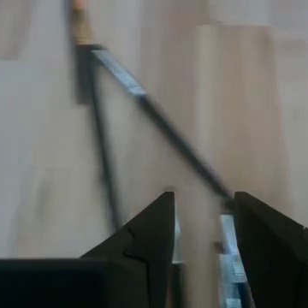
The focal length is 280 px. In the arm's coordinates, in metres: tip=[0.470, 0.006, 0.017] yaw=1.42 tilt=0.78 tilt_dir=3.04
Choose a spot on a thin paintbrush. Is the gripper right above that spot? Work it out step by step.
Thin paintbrush: at (175, 140)
Where the gripper would land: (208, 218)
Offset right in the image ≈ -0.016 m
Offset up in the image ≈ 0.040 m
Image right, in the arm's axes = (cos(yaw), sin(yaw)) = (cos(1.42), sin(1.42)) = (0.150, 0.989)
Image up, in the arm's axes = (-sin(yaw), cos(yaw)) = (-0.989, 0.150)
Move = offset right · image right + offset up · image up = -0.016 · (0.150, 0.989) + 0.040 · (-0.989, 0.150) = (-0.042, -0.010) m
New position = tip + move = (0.470, 0.006) + (-0.042, -0.010) = (0.428, -0.004) m
Length of the move = √((-0.042)² + (-0.010)²) = 0.043 m
Lined up (within 0.02 m)? 0.043 ≥ 0.02, so no
